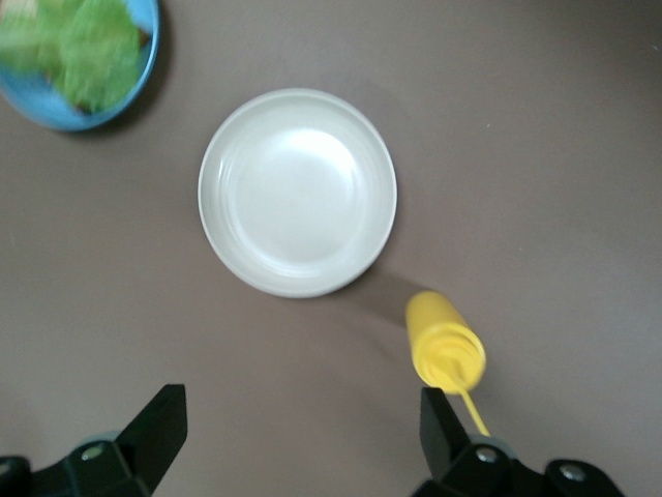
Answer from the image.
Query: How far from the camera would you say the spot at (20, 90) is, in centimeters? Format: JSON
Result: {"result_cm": 42.2}
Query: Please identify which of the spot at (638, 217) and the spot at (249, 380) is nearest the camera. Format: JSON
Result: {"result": "spot at (638, 217)"}
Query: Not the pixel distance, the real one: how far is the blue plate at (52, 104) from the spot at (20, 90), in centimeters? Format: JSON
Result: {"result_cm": 3.8}
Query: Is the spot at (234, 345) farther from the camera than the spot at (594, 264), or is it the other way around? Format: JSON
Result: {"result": "spot at (234, 345)"}
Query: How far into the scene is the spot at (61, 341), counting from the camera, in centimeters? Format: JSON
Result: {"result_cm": 46.9}
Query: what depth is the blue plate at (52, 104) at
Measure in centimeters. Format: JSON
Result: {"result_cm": 41.9}
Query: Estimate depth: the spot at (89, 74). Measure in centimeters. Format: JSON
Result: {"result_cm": 39.4}
